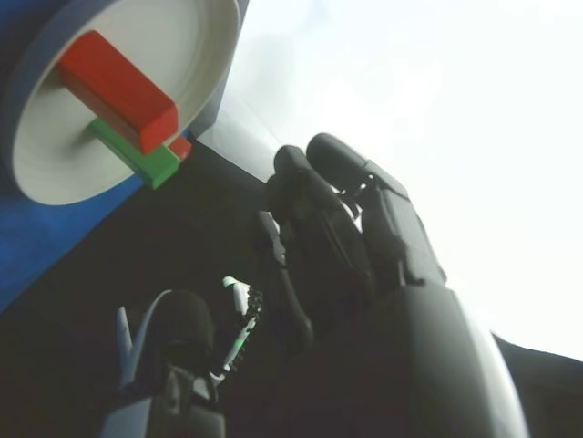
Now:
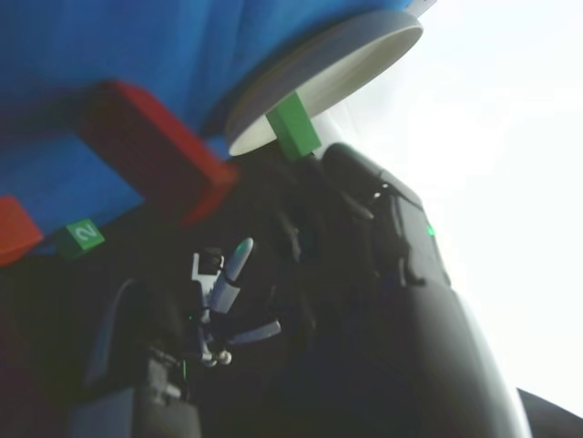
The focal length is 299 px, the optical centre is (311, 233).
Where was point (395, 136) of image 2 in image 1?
[311, 123]
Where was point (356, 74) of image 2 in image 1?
[208, 70]
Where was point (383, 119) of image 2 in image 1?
[292, 109]
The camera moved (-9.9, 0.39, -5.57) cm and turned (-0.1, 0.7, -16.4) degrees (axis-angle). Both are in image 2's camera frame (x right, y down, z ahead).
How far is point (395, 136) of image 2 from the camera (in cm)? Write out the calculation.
Match in image 1: (311, 123)
Lens distortion: small
Corrected for the turn = (311, 123) rotated by (0.1, -0.7, 16.4) degrees = (339, 126)
Shift in x = 339 − 395 = -56 px
Pixels from centre = 339 − 311 = 28 px
Depth = (focal length × move right − pixels from centre × move ahead) / shift = (299 × (-9.9) − 28 × (-5.57)) / (-56) = (-2960.1 − (-155.96)) / (-56) = -2804.14 / (-56) = 50.1 cm
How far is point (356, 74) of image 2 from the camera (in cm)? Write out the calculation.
Match in image 1: (208, 70)
Lens distortion: small
Corrected for the turn = (208, 70) rotated by (0.1, -0.7, 16.4) degrees = (254, 46)
Shift in x = 254 − 356 = -102 px
Pixels from centre = 254 − 311 = -57 px
Depth = (focal length × move right − pixels from centre × move ahead) / shift = (299 × (-9.9) − (-57) × (-5.57)) / (-102) = (-2960.1 − 317.49) / (-102) = -3277.59 / (-102) = 32.1 cm
